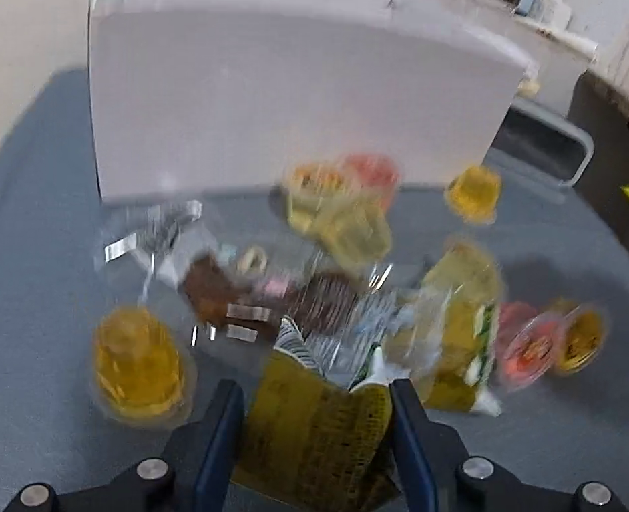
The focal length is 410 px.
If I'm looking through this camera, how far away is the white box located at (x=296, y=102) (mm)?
Roughly 220 millimetres.
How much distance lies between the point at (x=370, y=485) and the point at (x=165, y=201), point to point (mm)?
Roughly 197 millimetres.
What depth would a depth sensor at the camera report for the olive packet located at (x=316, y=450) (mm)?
Roughly 102 millimetres.
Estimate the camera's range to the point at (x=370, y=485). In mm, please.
Roughly 97 millimetres.
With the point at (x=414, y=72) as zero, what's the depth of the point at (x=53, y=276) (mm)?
Roughly -50 millimetres.
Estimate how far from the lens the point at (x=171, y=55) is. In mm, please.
Roughly 176 millimetres.
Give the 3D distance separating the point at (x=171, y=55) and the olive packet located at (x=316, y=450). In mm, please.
Roughly 182 millimetres.
